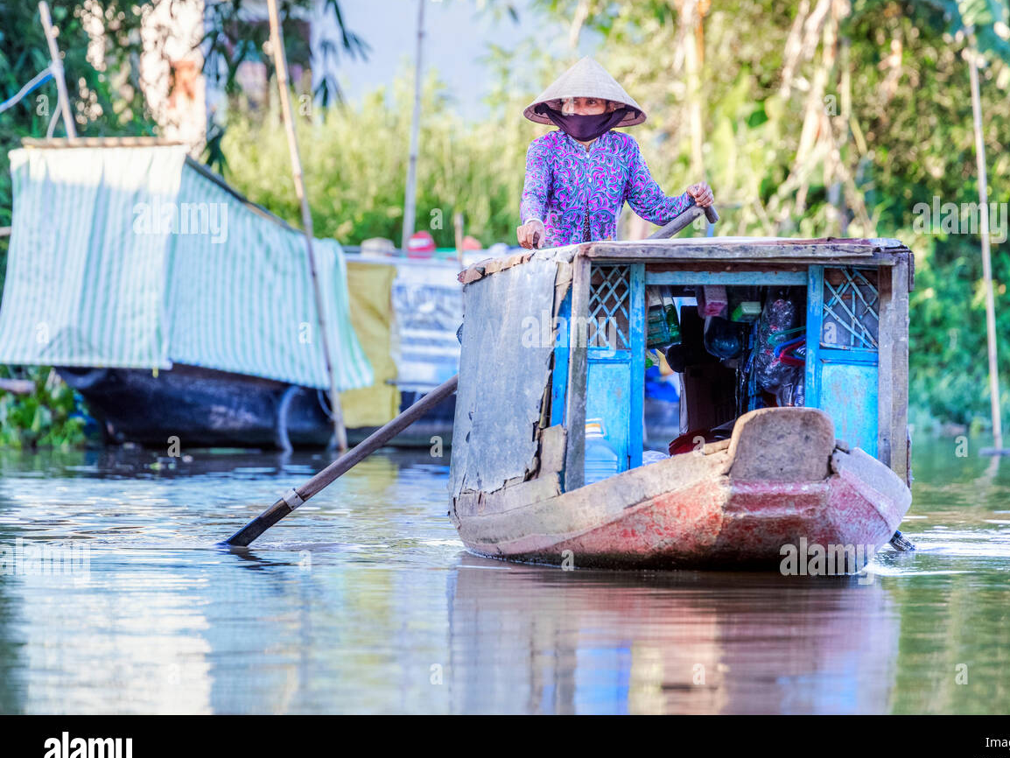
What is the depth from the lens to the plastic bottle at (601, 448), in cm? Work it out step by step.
Opposite edges: (598, 418), (598, 481)
Physical span across the view ≈ 22.2 cm
Span in the image = 481 - 418 = 63 px
Focal length ≈ 1600 px
Distance = focal length · physical span / span in the image = 1600 · 22.2 / 63 = 563.8 cm
